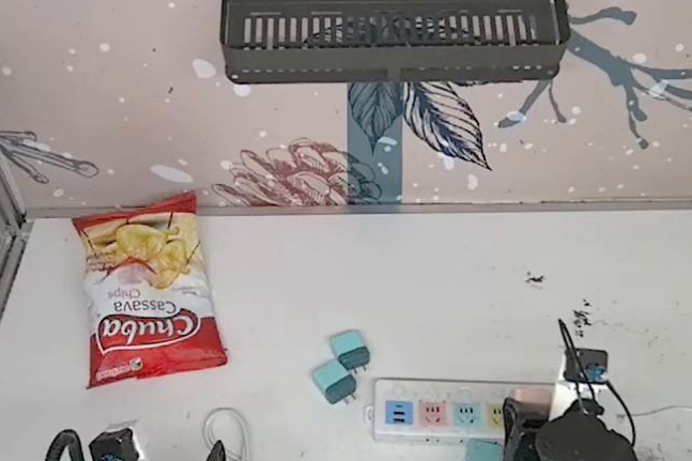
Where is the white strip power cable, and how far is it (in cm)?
(634, 348), 106.8 cm
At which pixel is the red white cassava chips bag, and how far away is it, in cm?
(151, 311), 106.1 cm
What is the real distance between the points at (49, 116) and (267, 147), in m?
0.323
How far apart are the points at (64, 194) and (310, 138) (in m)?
0.416
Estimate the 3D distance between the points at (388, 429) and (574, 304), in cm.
34.8
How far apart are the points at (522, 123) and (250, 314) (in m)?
0.497
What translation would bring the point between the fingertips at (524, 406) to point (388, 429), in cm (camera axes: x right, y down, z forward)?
-13.5, 5.1, 13.8
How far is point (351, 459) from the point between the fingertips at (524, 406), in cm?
25.0
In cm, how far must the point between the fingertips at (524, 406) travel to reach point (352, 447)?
25.6
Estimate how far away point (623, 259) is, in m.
1.172
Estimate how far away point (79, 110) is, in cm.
114.1
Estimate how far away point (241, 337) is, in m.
1.072
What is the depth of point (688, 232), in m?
1.198
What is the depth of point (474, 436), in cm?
95.1
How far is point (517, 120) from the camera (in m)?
1.169
